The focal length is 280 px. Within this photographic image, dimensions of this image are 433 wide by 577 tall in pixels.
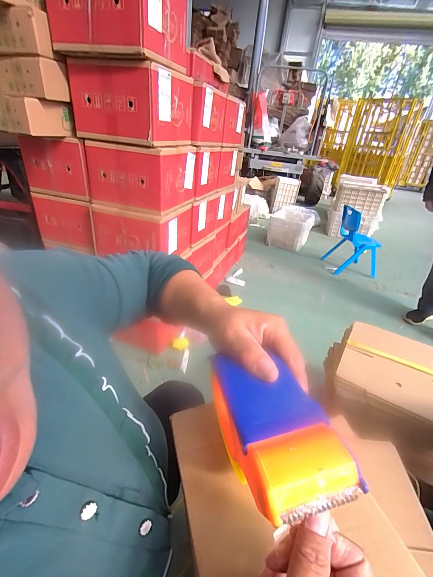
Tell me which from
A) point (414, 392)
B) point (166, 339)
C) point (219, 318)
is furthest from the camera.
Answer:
point (166, 339)

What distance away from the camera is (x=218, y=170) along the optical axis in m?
1.431

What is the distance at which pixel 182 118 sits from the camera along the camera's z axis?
1.018m

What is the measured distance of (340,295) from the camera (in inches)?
81.77

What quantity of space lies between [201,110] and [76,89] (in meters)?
0.444

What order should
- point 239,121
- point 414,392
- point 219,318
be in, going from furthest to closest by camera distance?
point 239,121 → point 414,392 → point 219,318

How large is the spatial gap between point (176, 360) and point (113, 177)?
30.91 inches

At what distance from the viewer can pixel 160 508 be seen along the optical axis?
0.893ft

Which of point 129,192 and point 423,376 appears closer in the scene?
point 423,376

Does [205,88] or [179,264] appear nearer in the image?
[179,264]

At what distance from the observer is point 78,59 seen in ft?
2.789

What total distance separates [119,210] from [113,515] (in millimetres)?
973

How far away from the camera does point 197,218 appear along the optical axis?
4.263 ft

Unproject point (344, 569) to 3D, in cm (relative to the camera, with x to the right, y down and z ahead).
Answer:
(7.4, 16.2, 16.3)

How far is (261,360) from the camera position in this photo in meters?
0.224

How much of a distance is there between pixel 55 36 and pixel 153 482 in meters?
1.159

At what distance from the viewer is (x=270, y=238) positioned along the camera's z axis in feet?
9.247

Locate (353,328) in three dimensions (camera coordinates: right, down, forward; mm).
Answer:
(478, 138, 986)

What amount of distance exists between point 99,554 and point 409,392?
0.803 meters

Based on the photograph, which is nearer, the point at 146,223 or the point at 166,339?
the point at 146,223

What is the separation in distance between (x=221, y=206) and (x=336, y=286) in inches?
46.65

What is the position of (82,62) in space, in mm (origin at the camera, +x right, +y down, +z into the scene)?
(-404, -682, 852)

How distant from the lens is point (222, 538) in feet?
0.735
